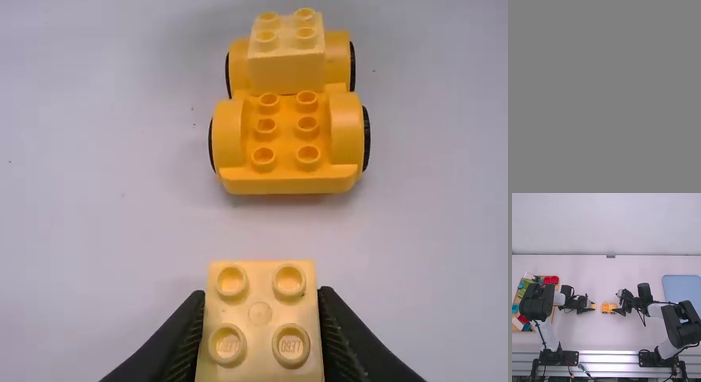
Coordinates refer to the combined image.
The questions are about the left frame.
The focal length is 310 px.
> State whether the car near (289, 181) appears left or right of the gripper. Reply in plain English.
To line up with the car near (289, 181), the gripper must shift right.
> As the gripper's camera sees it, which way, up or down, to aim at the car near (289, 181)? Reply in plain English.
In the gripper's camera frame, the direction toward the car near (289, 181) is up.
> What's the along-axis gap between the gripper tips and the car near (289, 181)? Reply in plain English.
Along the tool axis, the car near (289, 181) sits beyond the tool tip by 1.3 inches.
